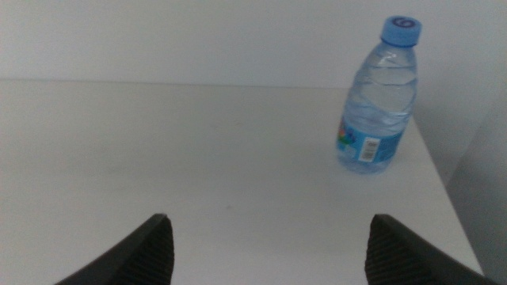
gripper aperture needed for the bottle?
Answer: 2.3in
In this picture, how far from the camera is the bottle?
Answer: 13.3in
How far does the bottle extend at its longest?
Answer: 6.6in
